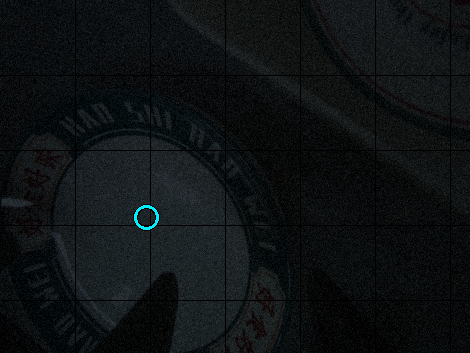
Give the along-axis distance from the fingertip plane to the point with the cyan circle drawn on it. 6cm
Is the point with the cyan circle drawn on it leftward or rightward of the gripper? left
